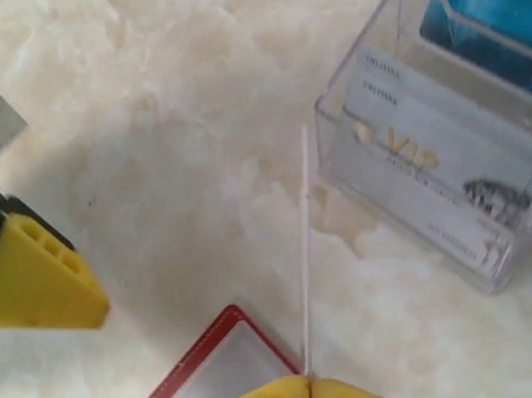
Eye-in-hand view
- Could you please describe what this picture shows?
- A pale marbled surface holds a clear plastic box of cards printed with "VIP", a thin whitish stick and a red-edged flat item, with yellow parts at the left and bottom edges.
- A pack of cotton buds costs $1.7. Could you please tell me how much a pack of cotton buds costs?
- $1.7
- is the silver-grey card seen at column 442, row 163 thinner than 200 mm across
- Yes
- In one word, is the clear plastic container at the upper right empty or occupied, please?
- Occupied
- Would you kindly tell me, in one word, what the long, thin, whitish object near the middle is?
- Stick
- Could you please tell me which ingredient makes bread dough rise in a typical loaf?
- Yeast
